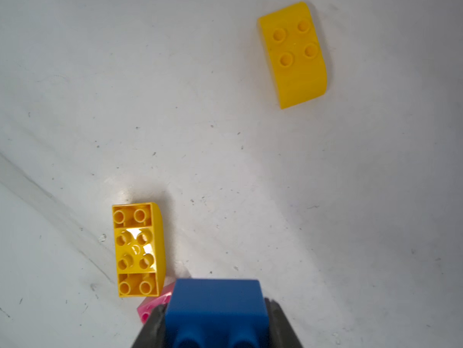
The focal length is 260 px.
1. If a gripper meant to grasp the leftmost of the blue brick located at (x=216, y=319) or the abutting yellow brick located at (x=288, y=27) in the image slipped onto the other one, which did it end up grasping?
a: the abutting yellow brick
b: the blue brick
a
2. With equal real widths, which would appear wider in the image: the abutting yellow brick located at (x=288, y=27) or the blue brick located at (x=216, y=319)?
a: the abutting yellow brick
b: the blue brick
b
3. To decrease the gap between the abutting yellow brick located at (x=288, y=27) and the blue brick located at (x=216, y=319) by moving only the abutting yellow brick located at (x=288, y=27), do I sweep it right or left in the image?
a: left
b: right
a
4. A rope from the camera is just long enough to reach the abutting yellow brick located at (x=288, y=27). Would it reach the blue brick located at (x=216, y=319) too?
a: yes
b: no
a
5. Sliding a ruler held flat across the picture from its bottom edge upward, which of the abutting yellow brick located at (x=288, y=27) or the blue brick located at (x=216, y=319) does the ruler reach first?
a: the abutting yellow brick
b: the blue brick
b
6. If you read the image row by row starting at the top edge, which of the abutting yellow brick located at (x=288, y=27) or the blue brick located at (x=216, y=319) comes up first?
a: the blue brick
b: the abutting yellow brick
b
